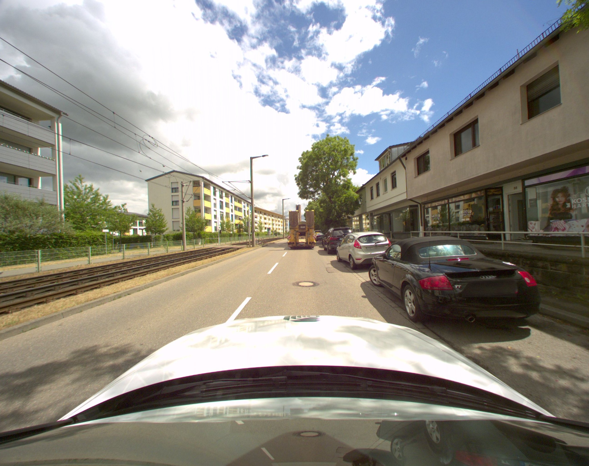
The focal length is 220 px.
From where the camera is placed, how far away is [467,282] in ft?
10.3

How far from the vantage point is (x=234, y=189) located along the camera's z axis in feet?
75.6

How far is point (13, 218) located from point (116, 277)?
39.5ft

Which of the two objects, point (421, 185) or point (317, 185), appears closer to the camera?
point (421, 185)

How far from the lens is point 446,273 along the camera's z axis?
3.30 meters

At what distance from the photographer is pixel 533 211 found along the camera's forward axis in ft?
27.0

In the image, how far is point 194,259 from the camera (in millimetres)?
14057

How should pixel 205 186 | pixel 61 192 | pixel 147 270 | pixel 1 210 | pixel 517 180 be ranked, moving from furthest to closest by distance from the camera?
pixel 205 186 → pixel 61 192 → pixel 1 210 → pixel 147 270 → pixel 517 180

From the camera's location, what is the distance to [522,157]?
753cm

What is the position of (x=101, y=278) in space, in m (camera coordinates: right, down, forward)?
(-8.15, 1.90, 9.11)

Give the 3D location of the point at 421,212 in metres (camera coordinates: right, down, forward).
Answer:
(8.76, -1.35, 15.66)

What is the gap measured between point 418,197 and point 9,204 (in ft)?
88.2

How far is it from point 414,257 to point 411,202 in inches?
588

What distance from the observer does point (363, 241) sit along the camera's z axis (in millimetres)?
8601

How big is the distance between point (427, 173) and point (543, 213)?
5879 millimetres

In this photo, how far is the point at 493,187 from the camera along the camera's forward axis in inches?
383

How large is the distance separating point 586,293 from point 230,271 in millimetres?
9166

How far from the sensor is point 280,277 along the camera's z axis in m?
7.46

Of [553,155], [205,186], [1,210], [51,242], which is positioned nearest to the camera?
[553,155]

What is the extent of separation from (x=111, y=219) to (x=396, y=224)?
31848mm

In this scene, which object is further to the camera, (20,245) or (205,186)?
(205,186)

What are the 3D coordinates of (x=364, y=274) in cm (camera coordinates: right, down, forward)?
(230, 149, 772)

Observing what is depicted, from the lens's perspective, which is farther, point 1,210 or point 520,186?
point 1,210
